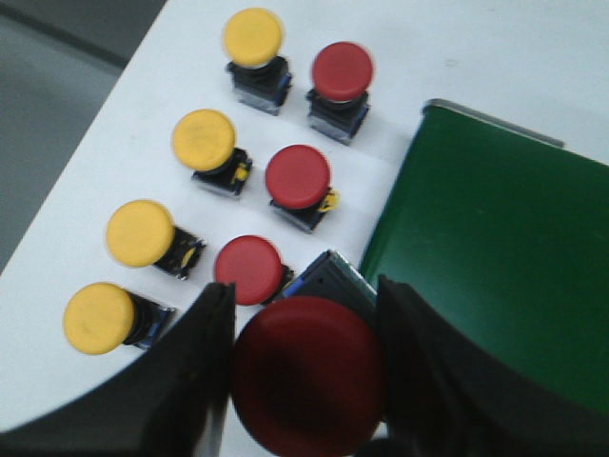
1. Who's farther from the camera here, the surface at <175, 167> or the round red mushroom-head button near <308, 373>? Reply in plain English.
The surface at <175, 167> lies farther out.
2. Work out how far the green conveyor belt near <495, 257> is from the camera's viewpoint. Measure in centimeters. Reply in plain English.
The camera is 25.7 centimetres from the green conveyor belt near <495, 257>.
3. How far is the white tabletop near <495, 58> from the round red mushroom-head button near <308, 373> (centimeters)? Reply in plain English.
Approximately 33.0 centimetres.
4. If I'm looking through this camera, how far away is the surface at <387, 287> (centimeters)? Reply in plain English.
Looks like 12.0 centimetres.
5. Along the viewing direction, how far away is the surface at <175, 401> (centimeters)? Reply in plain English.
Roughly 7.1 centimetres from the viewpoint.
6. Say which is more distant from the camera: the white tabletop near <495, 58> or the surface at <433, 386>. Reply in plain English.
The white tabletop near <495, 58> is further away.
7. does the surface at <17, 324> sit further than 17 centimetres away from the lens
yes
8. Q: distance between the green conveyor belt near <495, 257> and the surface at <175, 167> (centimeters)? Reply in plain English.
Roughly 23.2 centimetres in a straight line.
